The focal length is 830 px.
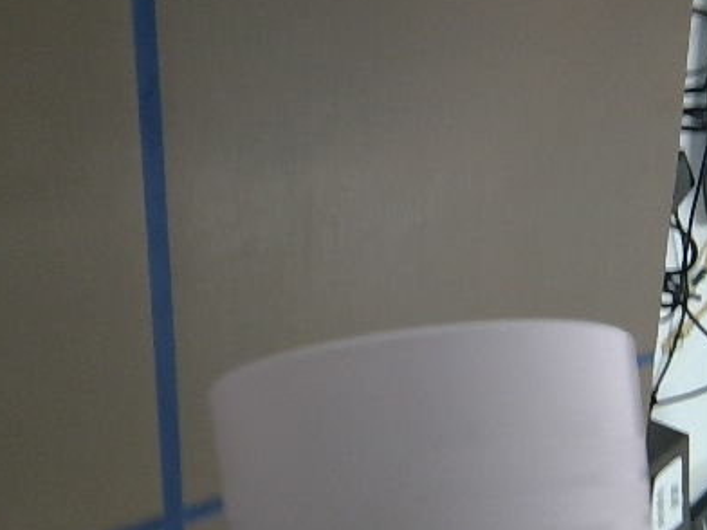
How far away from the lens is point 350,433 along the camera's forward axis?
4.28 inches

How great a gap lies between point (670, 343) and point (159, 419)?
590 millimetres

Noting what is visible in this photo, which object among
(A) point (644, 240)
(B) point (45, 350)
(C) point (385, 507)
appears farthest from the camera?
(A) point (644, 240)

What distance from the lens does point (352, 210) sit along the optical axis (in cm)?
43.4

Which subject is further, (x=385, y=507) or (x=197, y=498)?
(x=197, y=498)

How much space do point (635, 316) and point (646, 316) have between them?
0.01m

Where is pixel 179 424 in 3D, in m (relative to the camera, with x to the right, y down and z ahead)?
(-0.083, 0.076, 0.401)

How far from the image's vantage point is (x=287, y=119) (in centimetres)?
39.9

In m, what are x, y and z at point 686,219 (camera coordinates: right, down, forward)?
(0.320, -0.044, 0.790)

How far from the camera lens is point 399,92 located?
435 mm

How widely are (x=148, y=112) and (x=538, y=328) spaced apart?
0.918ft

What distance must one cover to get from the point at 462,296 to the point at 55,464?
244 mm

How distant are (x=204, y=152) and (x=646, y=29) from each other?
1.070ft

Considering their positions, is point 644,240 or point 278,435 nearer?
point 278,435

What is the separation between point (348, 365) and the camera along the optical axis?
10.9 centimetres

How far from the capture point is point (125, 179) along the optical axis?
358mm

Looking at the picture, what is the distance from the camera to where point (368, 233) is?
444 millimetres

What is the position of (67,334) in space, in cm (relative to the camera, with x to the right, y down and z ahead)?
(-12.1, 2.9, 35.8)

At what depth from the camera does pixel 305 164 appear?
0.41 meters

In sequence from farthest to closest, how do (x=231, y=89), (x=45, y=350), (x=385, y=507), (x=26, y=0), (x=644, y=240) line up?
(x=644, y=240)
(x=231, y=89)
(x=45, y=350)
(x=26, y=0)
(x=385, y=507)

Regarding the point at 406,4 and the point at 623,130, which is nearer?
the point at 406,4

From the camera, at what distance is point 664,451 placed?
0.76 meters

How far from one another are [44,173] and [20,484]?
13.3 centimetres
